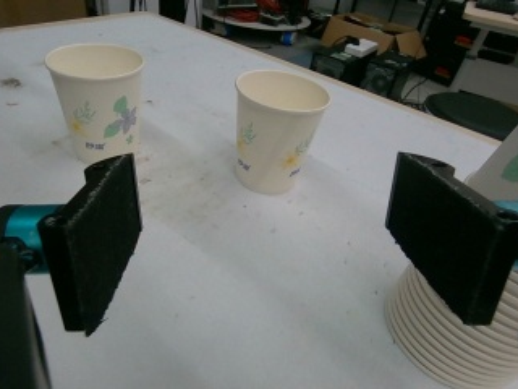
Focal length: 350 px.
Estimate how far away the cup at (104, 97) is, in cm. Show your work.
Actual size: about 5.9 cm
Edge pixels: (62, 108), (140, 88)
Size in the image = sqrt((140 - 62)^2 + (108 - 88)^2) = 81 px
Depth = focal length * actual size / size in the image = 350 * 5.9 / 81 = 25.5 cm
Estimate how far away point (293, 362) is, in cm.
18.5
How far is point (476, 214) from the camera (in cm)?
7.3
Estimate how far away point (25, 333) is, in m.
0.050
